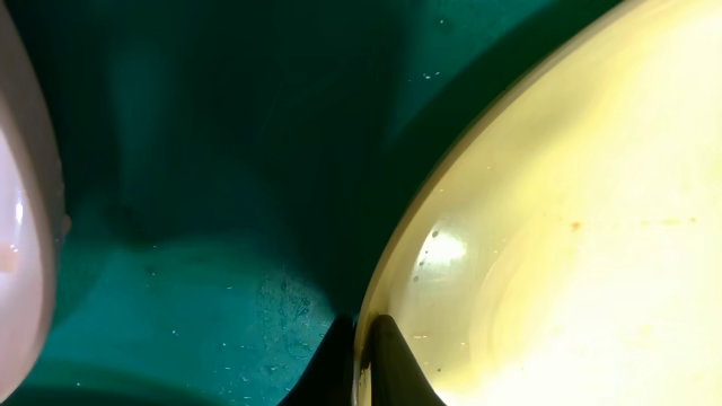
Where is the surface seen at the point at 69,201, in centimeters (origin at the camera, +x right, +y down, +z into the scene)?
(-6.3, -0.1, 7.8)

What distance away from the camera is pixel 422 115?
0.076 m

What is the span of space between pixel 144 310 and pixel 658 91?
132 millimetres

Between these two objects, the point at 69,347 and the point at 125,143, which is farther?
the point at 69,347

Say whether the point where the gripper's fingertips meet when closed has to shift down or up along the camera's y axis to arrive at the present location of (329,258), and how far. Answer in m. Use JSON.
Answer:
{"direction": "up", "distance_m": 0.020}

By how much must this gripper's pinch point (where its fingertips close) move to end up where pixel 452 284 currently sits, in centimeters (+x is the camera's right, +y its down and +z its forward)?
(2.4, -1.3, 0.0)

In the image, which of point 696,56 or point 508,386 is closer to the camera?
point 696,56

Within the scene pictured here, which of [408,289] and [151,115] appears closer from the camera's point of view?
[151,115]

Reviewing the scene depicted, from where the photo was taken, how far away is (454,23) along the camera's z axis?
0.068 metres

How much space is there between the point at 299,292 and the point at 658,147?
0.092m

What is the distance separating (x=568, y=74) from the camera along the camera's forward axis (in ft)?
0.245

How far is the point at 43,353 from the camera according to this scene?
3.90 inches

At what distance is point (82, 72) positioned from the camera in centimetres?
6.6

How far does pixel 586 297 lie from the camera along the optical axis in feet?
0.326

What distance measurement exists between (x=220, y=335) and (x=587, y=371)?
0.364 ft

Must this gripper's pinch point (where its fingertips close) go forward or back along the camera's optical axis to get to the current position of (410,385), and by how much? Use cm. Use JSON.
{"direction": "back", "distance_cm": 3.5}

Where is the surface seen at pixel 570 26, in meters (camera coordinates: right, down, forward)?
(0.040, -0.034, 0.070)

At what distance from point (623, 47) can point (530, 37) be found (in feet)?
0.066

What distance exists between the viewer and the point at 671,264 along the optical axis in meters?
0.097

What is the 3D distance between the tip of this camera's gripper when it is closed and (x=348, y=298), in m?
0.010

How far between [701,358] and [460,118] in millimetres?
117

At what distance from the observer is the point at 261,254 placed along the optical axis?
0.290 feet

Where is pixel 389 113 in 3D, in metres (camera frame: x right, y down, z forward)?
(0.005, -0.019, 0.075)

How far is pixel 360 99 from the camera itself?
0.072 m
